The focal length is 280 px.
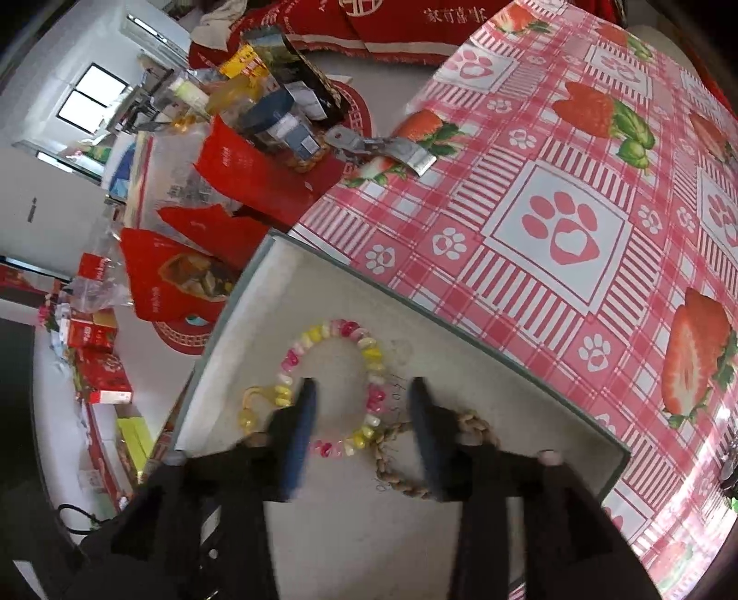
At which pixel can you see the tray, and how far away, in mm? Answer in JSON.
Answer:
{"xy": [323, 281], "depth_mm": 166}

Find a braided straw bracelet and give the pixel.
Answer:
[396,480]

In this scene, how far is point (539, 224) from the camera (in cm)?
12.6

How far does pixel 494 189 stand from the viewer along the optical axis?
14.0 cm

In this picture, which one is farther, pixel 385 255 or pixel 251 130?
pixel 251 130

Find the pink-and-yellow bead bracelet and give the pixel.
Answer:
[318, 332]

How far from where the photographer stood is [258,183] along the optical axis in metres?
0.337

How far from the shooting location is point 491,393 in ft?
0.388

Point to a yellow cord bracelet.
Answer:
(246, 410)

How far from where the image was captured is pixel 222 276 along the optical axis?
1.412ft

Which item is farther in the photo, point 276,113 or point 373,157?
point 276,113

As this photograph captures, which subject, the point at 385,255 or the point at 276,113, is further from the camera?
the point at 276,113

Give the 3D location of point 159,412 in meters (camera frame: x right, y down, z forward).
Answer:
(-1.025, 0.493, 1.113)

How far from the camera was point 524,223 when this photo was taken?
13.0cm

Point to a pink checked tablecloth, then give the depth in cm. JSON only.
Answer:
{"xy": [562, 231], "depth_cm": 12.0}

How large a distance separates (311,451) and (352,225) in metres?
0.141

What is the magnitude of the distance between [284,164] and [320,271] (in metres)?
0.352

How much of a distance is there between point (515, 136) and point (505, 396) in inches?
6.26

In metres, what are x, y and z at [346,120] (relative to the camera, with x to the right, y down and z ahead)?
(-0.031, -0.386, 0.466)

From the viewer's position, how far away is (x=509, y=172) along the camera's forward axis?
0.138m

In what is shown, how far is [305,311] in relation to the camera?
0.168 meters

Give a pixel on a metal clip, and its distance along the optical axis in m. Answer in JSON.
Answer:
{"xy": [383, 145], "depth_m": 0.174}

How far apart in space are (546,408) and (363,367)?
0.094 m
